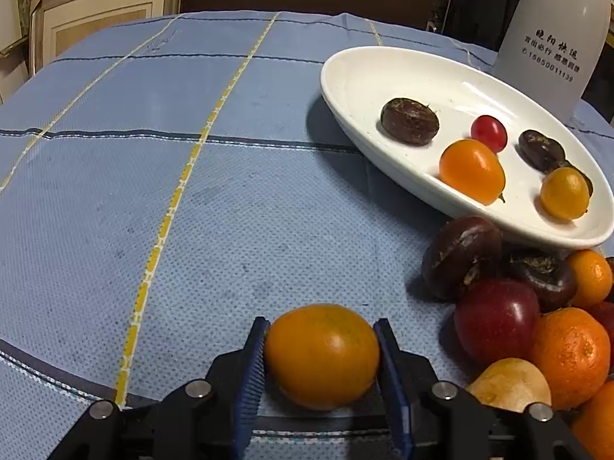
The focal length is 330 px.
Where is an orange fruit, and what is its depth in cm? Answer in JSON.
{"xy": [322, 356], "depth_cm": 9.4}
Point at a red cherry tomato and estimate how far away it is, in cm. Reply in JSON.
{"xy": [489, 133], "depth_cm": 21.3}
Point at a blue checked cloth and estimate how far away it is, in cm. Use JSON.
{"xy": [111, 174], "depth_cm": 17.2}
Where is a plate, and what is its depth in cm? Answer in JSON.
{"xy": [358, 78], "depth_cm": 24.6}
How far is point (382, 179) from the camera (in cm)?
19.7
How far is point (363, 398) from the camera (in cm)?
11.8
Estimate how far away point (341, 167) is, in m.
0.200
